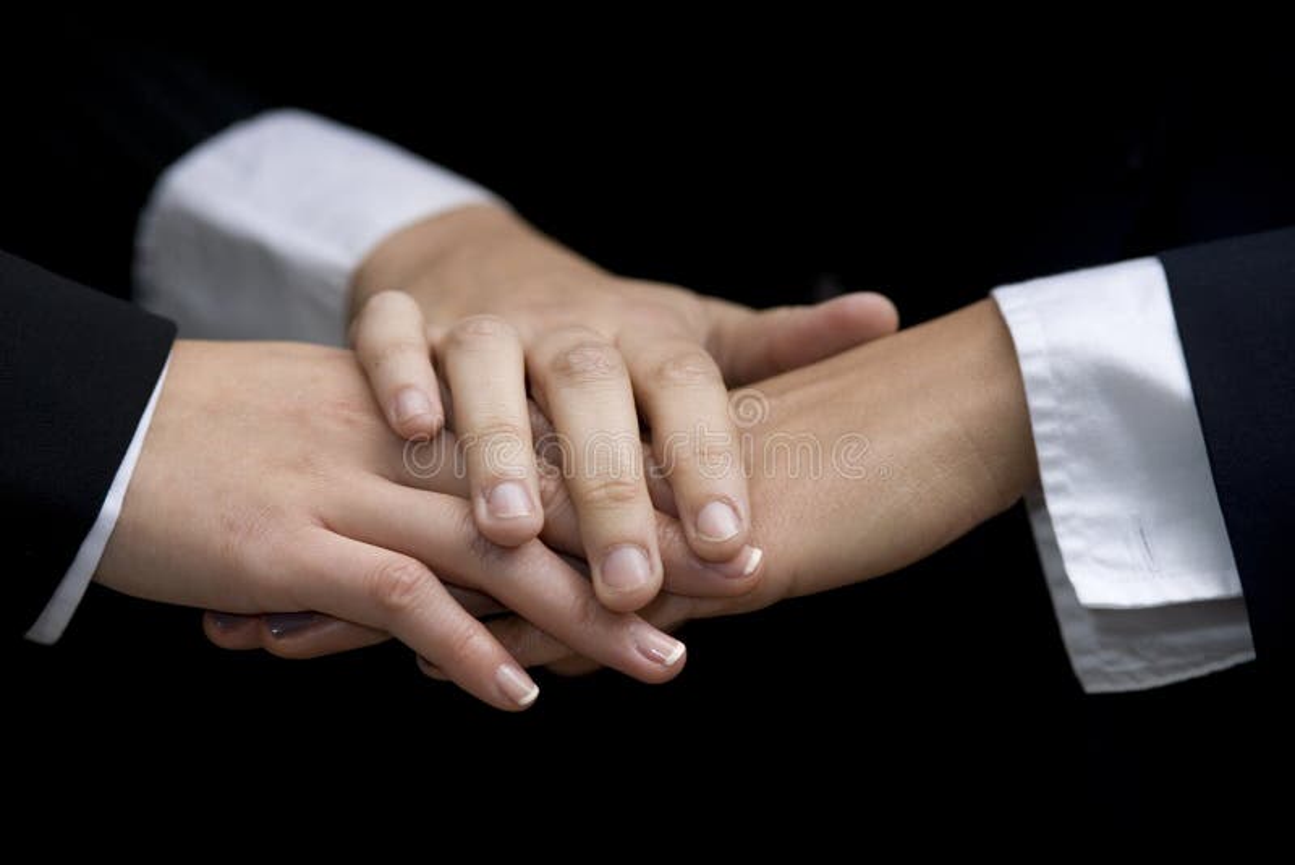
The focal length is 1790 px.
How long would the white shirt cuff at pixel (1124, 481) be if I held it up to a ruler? about 4.5 in
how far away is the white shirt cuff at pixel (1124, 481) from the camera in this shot about 19.5 in
